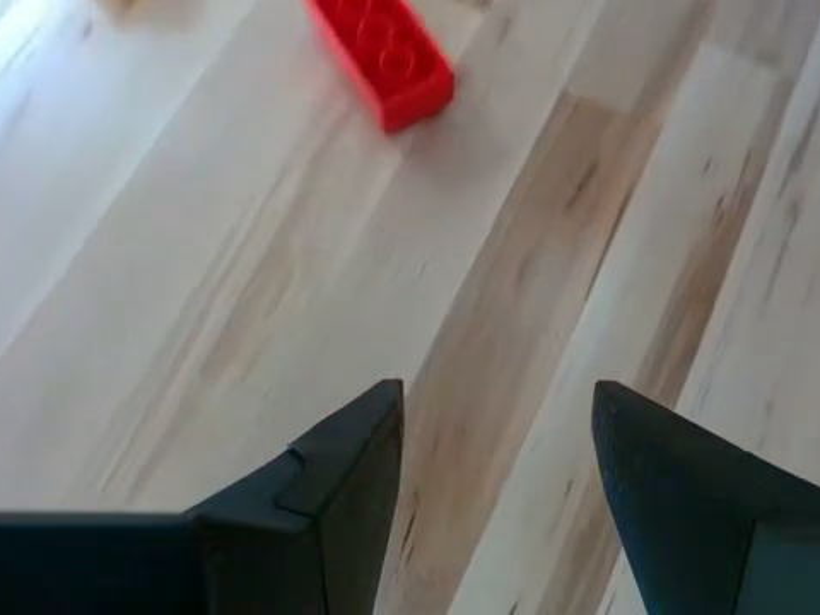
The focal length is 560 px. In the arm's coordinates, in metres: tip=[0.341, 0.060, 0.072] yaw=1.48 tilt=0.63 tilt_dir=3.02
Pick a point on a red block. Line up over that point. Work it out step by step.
Red block: at (381, 62)
Going straight down, the gripper lands at: (482, 436)
Error right in the image ≈ -0.037 m
Error up in the image ≈ 0.134 m
Image right, in the arm's axes = (cos(yaw), sin(yaw)) = (cos(1.48), sin(1.48)) = (0.091, 0.996)
Image up, in the arm's axes = (-sin(yaw), cos(yaw)) = (-0.996, 0.091)
Move = error right · image right + error up · image up = -0.037 · (0.091, 0.996) + 0.134 · (-0.996, 0.091) = (-0.137, -0.025) m
New position = tip + move = (0.341, 0.060) + (-0.137, -0.025) = (0.204, 0.035) m
Distance to move = √((-0.137)² + (-0.025)²) = 0.139 m
Lined up before moving (within 0.02 m)? 0.139 ≥ 0.02, so no
